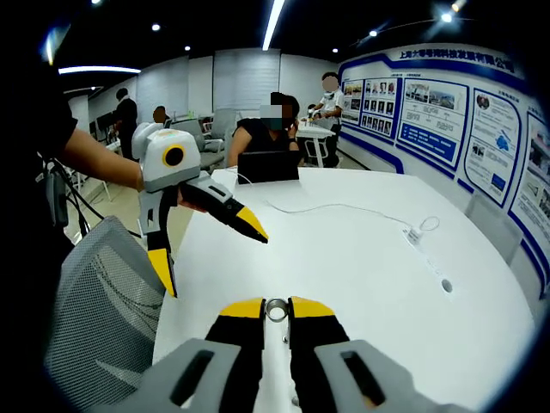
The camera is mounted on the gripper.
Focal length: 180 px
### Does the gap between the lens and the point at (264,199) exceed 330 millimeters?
yes

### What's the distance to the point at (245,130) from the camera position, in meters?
1.016

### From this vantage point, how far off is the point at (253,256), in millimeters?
351

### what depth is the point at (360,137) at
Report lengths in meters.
3.250

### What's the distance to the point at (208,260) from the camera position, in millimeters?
333

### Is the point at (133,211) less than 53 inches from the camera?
no

